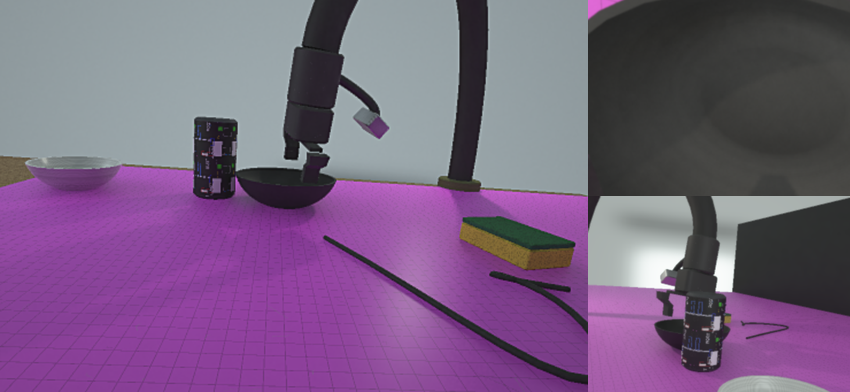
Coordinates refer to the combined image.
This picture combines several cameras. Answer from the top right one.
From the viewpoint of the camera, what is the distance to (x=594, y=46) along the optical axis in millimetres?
123

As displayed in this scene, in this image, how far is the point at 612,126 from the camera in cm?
16.6

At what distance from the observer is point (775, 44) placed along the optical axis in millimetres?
141

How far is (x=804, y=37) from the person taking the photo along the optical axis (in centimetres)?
13.5

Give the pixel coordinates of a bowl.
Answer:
(764,118)

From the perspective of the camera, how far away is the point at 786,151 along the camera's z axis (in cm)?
18.1

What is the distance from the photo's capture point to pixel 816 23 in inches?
4.91

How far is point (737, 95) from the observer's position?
164 mm
